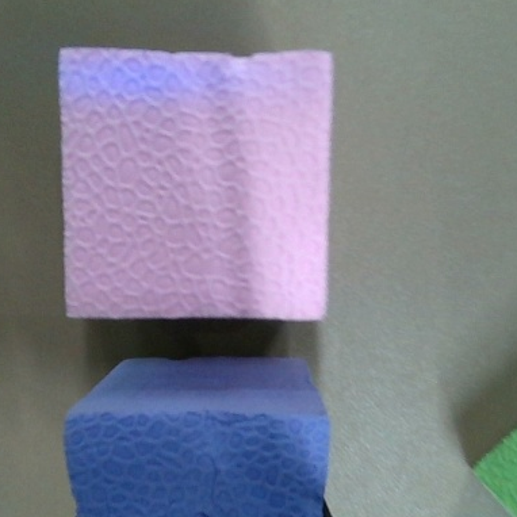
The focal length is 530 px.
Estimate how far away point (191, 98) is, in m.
0.115
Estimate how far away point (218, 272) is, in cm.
11.9
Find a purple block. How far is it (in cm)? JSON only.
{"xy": [198, 490], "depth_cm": 11.2}
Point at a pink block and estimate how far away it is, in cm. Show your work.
Pixel: (198, 179)
Edges: (62, 183), (329, 186)
Span in pixels = √((329 − 62)² + (186 − 183)²) = 267 px
Actual span ≈ 6.0 cm
Distance from the camera = focal length × actual span ÷ span in pixels = 530 × 6.0 ÷ 267 = 11.9 cm
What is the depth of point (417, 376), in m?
0.186
